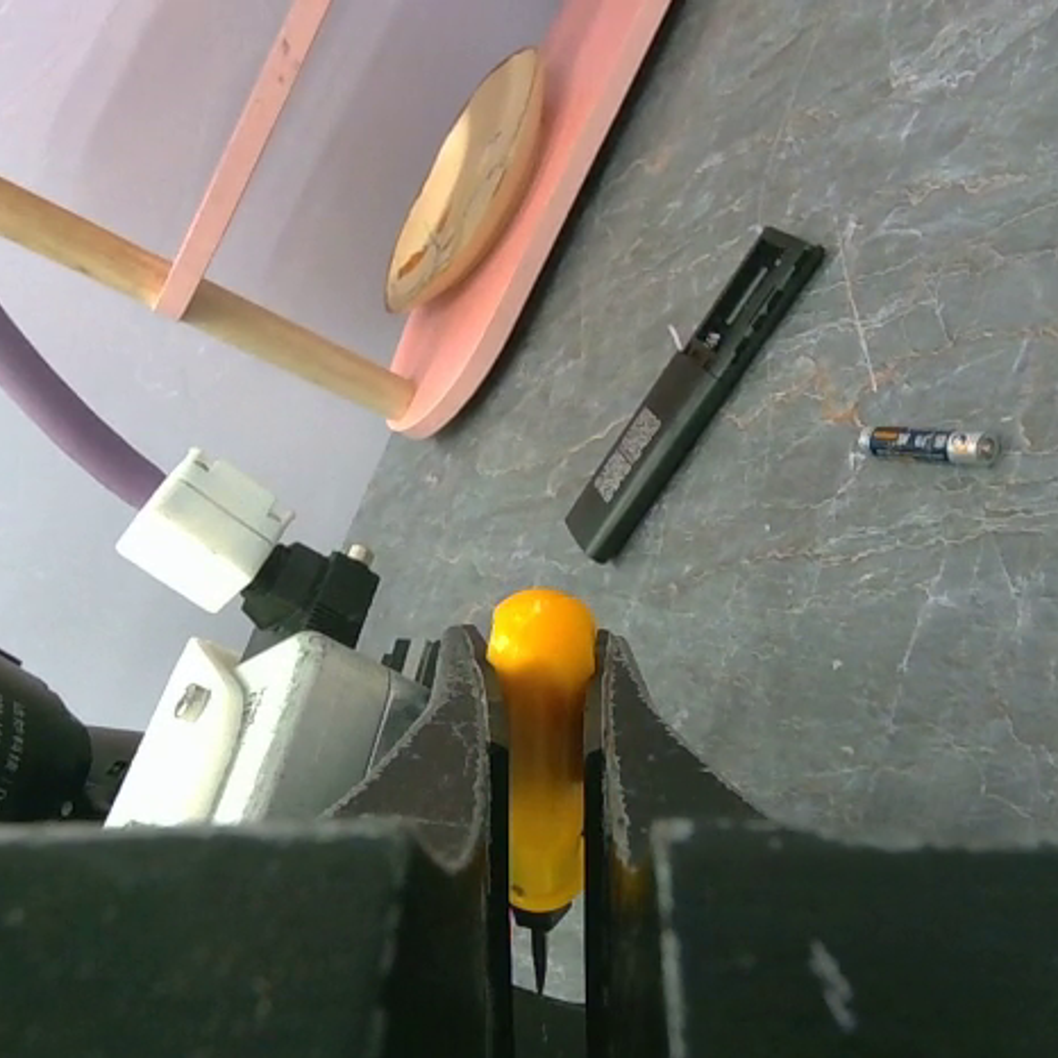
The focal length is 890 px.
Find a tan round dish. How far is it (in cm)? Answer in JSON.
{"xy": [480, 146], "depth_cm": 64.3}
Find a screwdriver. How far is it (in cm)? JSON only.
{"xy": [546, 630], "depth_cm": 12.1}
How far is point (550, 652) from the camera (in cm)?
12.1
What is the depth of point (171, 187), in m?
0.67
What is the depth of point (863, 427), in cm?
27.2
